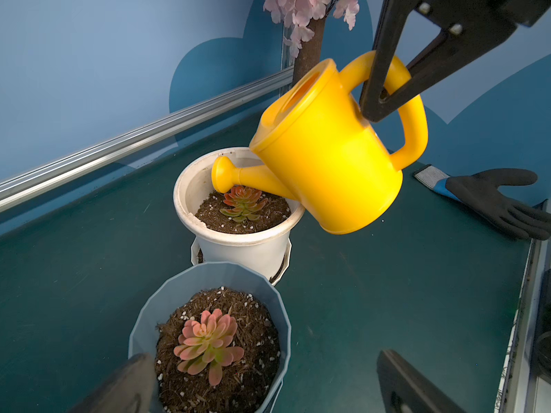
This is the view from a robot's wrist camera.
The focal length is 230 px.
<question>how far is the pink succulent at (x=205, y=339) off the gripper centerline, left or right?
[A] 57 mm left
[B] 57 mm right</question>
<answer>[A] 57 mm left</answer>
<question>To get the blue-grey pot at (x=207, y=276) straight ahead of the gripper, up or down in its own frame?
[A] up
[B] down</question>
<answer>[B] down</answer>
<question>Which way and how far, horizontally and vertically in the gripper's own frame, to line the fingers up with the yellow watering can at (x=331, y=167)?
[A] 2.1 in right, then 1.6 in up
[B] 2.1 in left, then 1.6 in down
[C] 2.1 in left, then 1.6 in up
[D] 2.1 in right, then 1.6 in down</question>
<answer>[A] 2.1 in right, then 1.6 in up</answer>
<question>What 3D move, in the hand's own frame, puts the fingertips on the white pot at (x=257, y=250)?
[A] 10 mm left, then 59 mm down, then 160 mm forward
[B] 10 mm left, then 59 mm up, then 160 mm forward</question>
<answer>[A] 10 mm left, then 59 mm down, then 160 mm forward</answer>
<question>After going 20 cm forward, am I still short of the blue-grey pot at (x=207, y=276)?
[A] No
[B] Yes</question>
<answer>[A] No</answer>
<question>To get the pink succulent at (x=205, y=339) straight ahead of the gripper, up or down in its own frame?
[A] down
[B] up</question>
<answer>[A] down</answer>
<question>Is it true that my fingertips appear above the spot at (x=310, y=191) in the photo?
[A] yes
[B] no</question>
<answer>[B] no</answer>
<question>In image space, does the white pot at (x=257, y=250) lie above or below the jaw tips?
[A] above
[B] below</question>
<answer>[A] above</answer>
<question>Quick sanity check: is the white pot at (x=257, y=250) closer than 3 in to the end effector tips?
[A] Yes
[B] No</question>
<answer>[B] No</answer>
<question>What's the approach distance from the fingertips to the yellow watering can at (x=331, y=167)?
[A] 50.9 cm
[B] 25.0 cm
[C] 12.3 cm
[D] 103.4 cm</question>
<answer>[C] 12.3 cm</answer>
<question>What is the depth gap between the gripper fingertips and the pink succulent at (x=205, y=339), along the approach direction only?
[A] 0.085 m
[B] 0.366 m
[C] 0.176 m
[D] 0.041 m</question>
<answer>[A] 0.085 m</answer>
